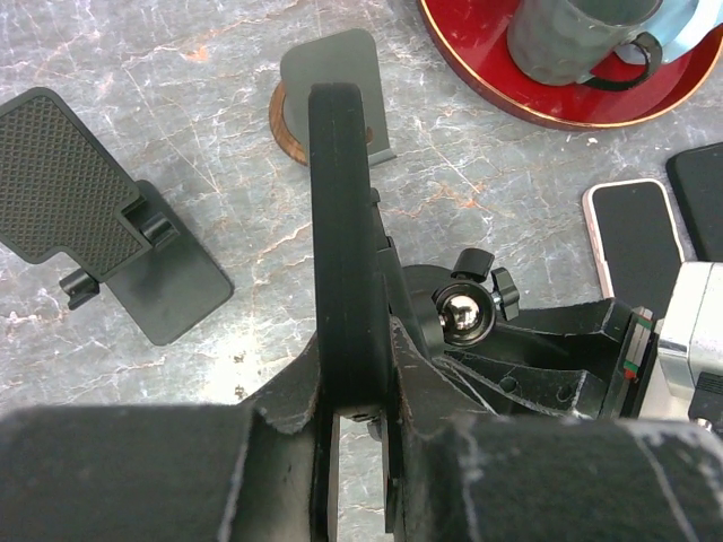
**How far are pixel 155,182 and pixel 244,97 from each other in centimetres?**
10.0 cm

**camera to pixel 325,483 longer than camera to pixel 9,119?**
No

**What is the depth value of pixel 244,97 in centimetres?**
36.3 cm

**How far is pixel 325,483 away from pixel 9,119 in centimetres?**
22.7 cm

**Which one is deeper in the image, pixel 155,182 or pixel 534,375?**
Pixel 155,182

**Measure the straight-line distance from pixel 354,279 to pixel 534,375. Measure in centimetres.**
15.4 cm

